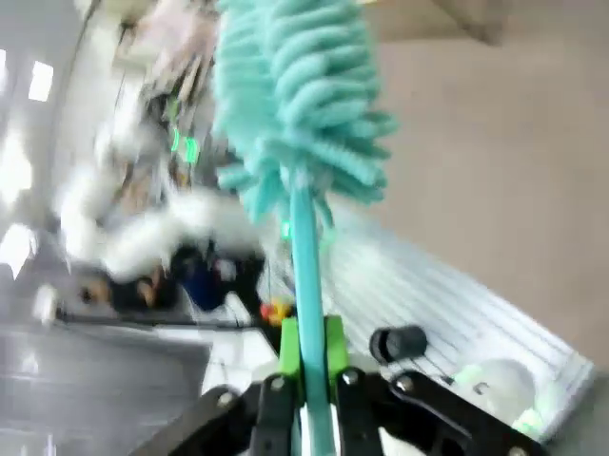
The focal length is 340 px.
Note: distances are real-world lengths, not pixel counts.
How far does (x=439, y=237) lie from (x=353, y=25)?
45.3 centimetres

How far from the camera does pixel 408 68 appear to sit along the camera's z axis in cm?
60.8

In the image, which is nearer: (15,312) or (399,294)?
(399,294)

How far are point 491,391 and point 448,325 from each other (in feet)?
0.790

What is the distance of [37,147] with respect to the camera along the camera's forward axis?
3.658 metres

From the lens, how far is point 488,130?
0.464m

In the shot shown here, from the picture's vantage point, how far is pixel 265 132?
143 mm

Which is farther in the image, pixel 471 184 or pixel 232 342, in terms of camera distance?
pixel 232 342

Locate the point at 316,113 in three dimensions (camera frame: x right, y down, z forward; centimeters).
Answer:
(0.5, -4.9, 13.3)

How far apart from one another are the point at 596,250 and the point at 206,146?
2.359 meters

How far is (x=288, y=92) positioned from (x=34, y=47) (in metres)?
4.218

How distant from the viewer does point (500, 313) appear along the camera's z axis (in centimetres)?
54.9

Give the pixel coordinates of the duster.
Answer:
(295,104)

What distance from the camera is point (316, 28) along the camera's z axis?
5.35 inches

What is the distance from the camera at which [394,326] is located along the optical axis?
75.9cm

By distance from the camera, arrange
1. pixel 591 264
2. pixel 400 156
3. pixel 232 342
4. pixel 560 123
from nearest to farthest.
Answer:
pixel 591 264, pixel 560 123, pixel 400 156, pixel 232 342

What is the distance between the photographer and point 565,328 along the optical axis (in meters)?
0.342

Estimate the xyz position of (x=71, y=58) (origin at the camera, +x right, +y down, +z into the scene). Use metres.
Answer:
(-3.687, -2.793, 4.022)
